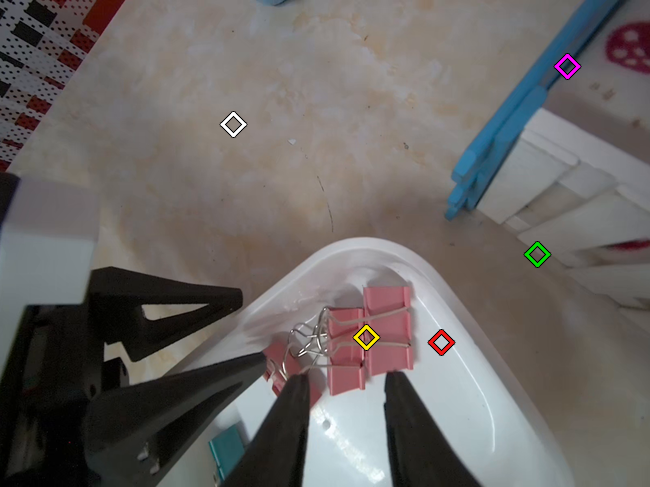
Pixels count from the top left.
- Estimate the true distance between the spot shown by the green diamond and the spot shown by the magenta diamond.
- 3.9in
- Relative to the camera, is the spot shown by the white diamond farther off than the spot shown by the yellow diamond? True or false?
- true
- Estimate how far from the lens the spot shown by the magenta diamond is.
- 4.8in
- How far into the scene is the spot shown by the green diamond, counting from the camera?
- 6.5in
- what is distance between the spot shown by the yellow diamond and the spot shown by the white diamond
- 8.8in
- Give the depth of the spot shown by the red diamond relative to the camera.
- 7.0in
